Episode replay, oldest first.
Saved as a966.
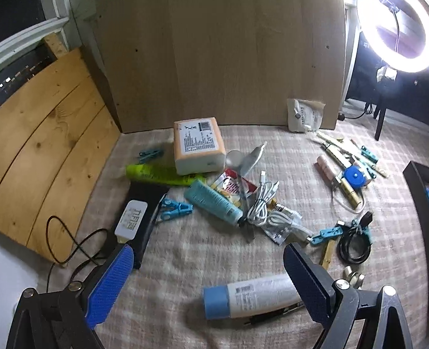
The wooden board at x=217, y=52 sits 0.335 metres from the camera.
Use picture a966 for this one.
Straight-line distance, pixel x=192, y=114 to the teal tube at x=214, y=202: 0.233 metres.
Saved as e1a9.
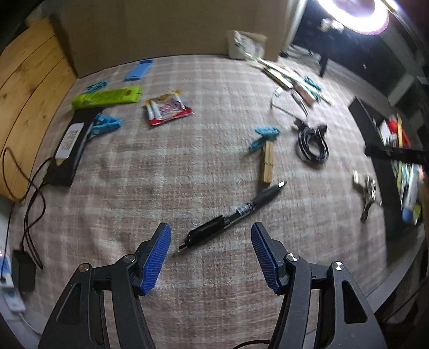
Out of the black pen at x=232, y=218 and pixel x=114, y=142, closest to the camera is the black pen at x=232, y=218.
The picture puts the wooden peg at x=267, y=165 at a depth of 0.191 metres.
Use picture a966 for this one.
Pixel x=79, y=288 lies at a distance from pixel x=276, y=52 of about 0.443 metres.
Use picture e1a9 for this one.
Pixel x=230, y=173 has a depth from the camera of 0.196 metres.
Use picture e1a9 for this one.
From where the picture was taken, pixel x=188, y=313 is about 0.133 metres away.
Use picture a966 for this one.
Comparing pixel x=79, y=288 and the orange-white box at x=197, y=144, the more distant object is the orange-white box at x=197, y=144.
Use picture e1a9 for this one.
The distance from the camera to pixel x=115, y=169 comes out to 0.187 metres.
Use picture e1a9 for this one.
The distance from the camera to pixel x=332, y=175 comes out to 0.210 metres.
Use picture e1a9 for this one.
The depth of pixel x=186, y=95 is 0.244 metres.
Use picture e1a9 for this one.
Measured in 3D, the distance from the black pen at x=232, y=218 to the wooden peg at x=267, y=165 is 0.076 metres.
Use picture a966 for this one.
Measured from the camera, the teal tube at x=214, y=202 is 0.286 metres away.
